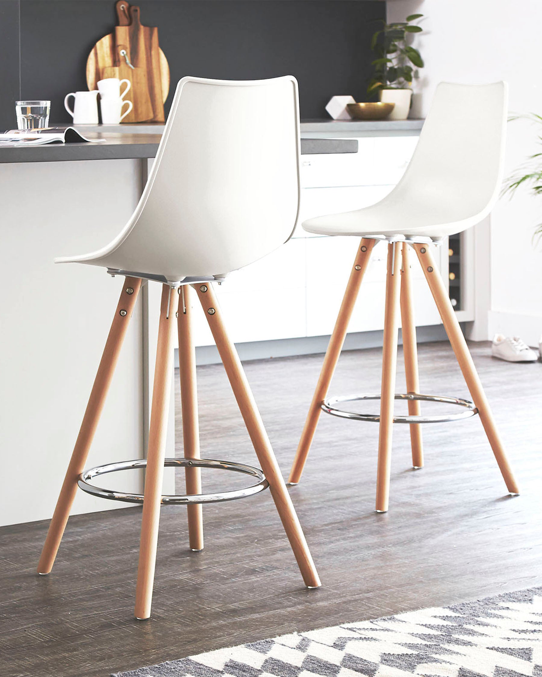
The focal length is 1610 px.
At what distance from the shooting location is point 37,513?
4.12 metres

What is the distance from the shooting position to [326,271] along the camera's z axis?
7651 mm

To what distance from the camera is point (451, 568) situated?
3565mm

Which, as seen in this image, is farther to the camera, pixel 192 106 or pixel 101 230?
pixel 101 230

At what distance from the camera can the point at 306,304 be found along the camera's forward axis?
7621mm

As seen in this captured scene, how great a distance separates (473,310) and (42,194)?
15.2 feet

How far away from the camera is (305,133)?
7.48m

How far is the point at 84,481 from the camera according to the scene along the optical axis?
3.36m

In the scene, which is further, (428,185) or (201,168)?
(428,185)

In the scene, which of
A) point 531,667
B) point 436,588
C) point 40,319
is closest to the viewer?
point 531,667

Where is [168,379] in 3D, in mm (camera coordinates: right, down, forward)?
(-203, 81, 3191)

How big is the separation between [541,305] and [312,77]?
1876 mm

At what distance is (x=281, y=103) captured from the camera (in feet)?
10.1

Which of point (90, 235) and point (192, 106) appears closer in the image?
point (192, 106)

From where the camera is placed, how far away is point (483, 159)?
438cm

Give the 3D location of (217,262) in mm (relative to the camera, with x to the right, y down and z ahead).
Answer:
(-105, -149, 3140)

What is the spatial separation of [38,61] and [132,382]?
3.85 metres

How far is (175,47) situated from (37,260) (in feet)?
14.3

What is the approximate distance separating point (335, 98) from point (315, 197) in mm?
1125

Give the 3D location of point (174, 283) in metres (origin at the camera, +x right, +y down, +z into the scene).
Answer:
(-0.19, -0.11, 3.19)

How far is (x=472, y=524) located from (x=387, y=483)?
0.88ft

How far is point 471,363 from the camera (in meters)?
4.38

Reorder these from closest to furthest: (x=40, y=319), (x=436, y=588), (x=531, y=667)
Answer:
(x=531, y=667)
(x=436, y=588)
(x=40, y=319)
